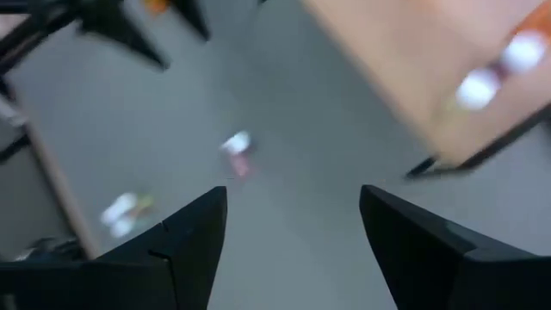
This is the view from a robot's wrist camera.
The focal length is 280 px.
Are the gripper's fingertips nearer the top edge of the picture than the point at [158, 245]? Yes.
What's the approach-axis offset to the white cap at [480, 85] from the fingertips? 137 millimetres.
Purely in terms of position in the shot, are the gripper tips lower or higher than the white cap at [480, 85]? Lower.
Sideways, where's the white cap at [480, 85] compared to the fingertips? Right 159 millimetres.
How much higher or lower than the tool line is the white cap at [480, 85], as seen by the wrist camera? Up 29 millimetres.
